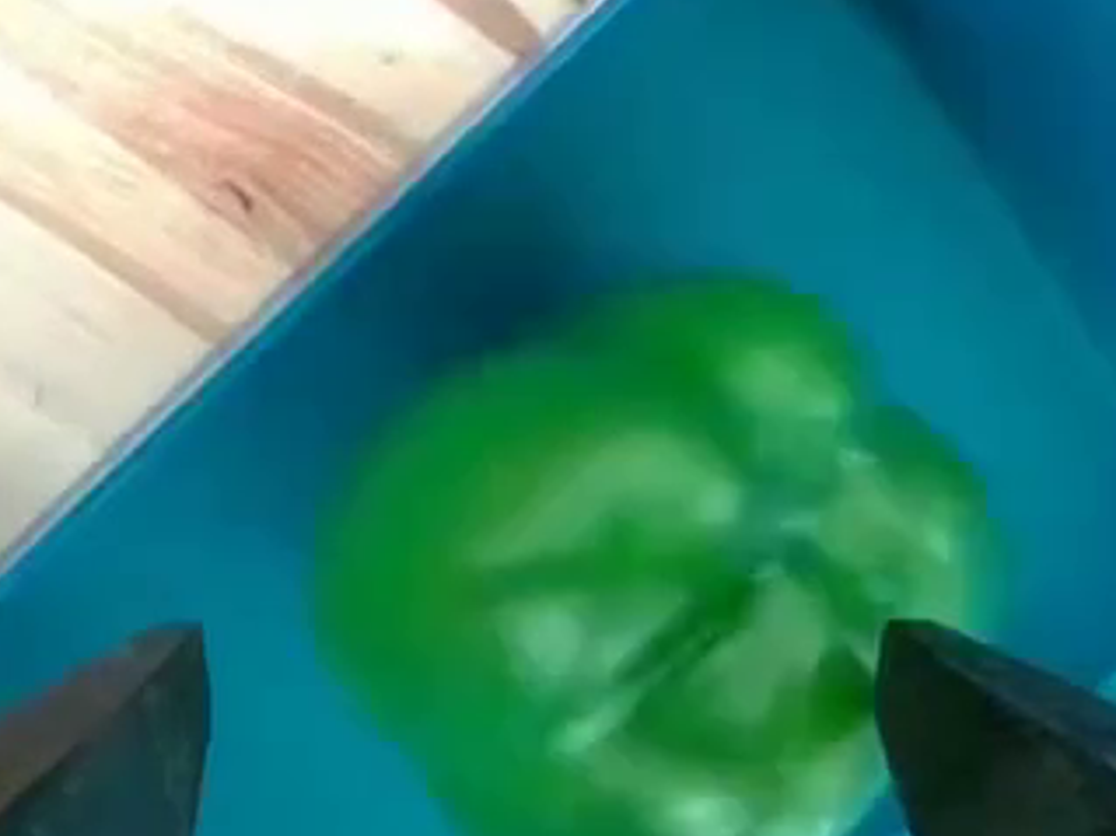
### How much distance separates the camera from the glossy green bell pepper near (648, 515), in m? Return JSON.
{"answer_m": 0.130}

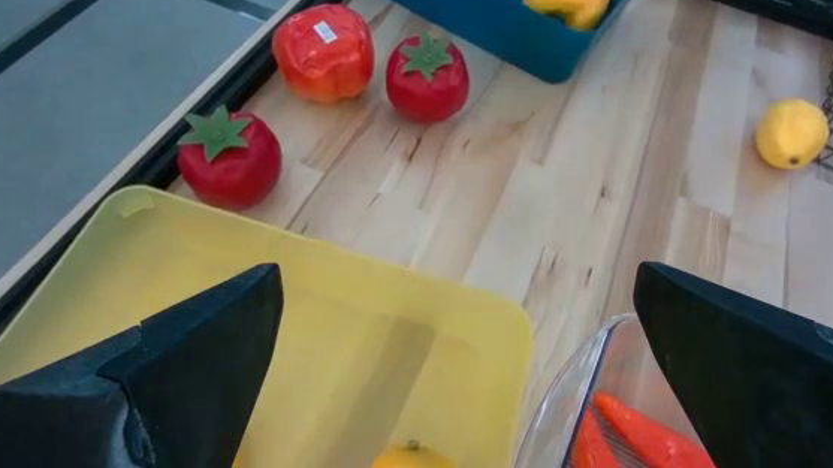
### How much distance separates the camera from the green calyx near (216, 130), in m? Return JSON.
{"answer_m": 0.313}

